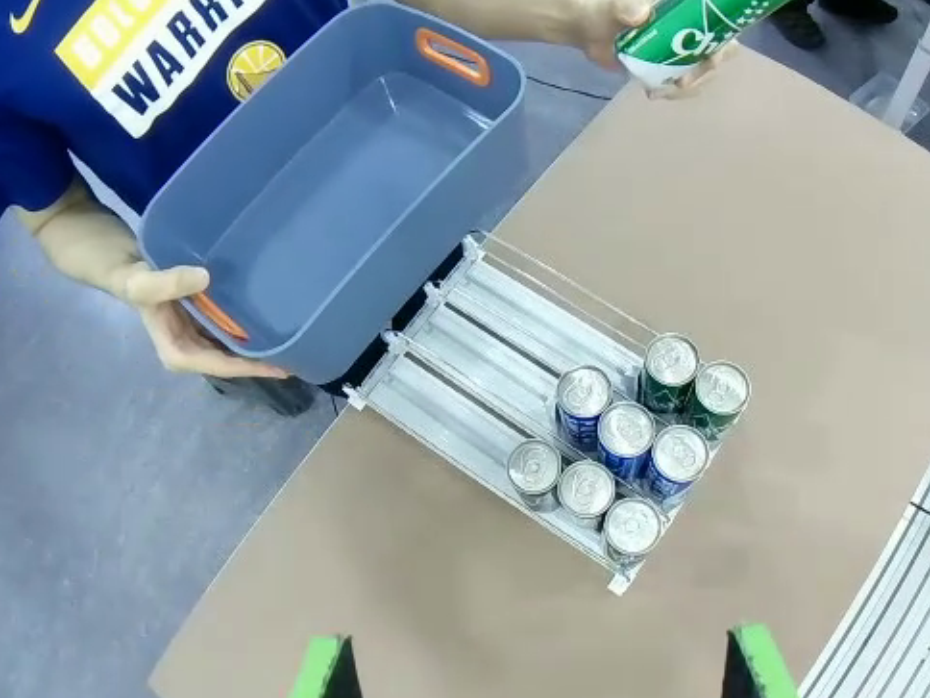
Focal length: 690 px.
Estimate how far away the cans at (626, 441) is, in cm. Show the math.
True span ≈ 4.8 cm
Edge pixels: (598, 441), (652, 441)
Span in pixels = 652 - 598 = 54 px
Depth = focal length × true span / span in pixels = 690 × 4.8 / 54 = 61.3 cm
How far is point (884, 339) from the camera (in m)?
0.765
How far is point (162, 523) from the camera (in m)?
1.689
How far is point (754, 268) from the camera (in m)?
0.799
